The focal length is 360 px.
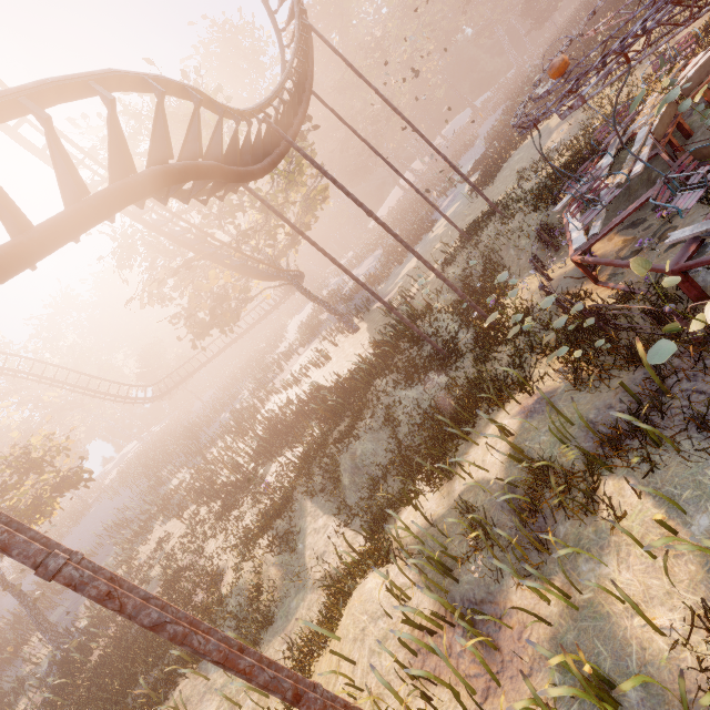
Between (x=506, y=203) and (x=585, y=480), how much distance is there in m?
15.3

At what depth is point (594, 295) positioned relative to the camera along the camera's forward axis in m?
9.33

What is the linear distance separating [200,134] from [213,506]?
18.2m

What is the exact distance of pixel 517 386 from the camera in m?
8.67

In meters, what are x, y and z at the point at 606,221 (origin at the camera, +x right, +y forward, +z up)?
(7.97, 11.26, 4.24)

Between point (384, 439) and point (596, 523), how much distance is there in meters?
7.48

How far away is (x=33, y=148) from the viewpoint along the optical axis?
42.5 ft

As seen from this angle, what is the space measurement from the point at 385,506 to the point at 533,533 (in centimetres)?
515

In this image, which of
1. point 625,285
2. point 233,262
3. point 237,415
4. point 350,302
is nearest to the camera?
point 625,285

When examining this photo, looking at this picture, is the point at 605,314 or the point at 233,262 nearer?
the point at 605,314

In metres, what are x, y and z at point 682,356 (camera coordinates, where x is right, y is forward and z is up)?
(5.63, 6.10, -0.03)

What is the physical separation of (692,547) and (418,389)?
30.5ft

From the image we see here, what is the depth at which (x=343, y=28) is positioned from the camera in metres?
54.2

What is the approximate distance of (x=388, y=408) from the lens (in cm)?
1323

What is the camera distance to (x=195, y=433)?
124 ft

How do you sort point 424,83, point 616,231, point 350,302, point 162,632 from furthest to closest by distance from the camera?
point 424,83, point 350,302, point 616,231, point 162,632

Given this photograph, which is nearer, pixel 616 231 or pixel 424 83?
pixel 616 231

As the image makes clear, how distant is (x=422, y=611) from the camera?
6309mm

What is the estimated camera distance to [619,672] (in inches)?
164

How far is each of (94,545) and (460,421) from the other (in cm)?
3460

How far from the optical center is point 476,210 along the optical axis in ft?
73.4

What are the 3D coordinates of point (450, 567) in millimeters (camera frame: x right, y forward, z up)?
(1911, 7070, -4231)

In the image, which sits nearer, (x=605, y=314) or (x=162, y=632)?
(x=162, y=632)
